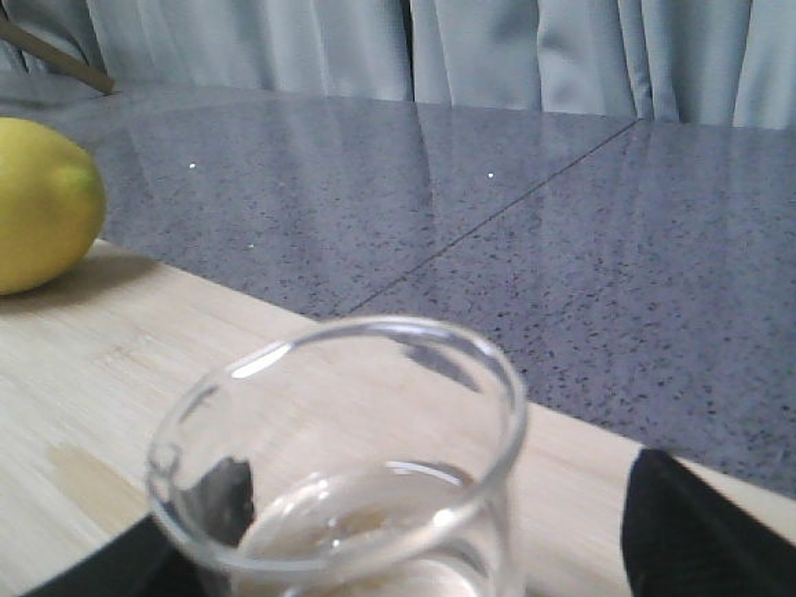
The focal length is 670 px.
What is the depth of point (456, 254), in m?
0.310
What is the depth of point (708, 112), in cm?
45.0
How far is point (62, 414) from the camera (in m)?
0.198
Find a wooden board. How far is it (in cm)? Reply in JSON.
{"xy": [105, 345], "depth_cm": 22.9}
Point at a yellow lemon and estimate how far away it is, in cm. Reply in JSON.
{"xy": [50, 178], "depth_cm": 24.3}
